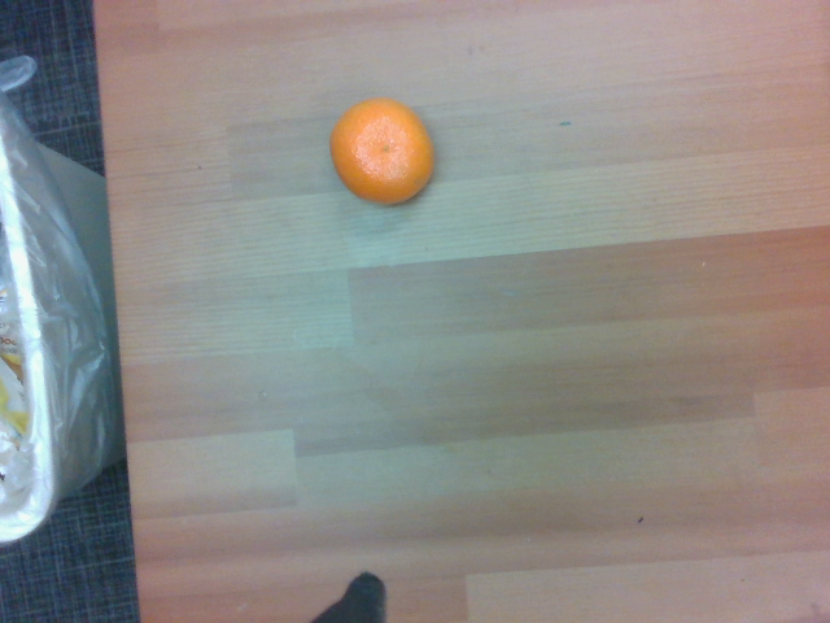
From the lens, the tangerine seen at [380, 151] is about 40.8 centimeters away.
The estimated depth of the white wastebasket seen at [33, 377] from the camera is 41.2 centimeters.
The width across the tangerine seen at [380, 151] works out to 5.2 centimeters.
